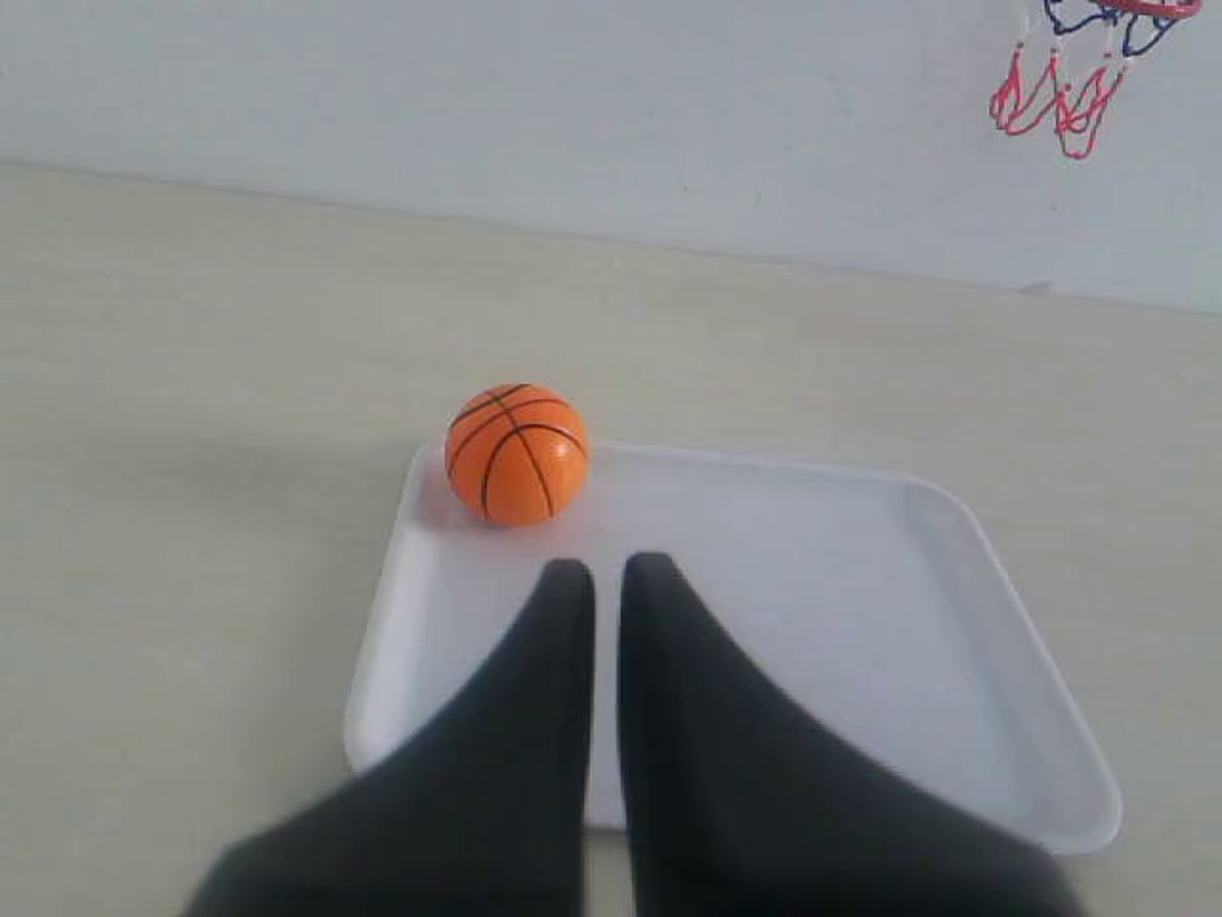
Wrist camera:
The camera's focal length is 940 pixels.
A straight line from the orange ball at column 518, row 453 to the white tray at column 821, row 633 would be 6 in long.
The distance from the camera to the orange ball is 15 in.
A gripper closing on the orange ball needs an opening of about 2 in.
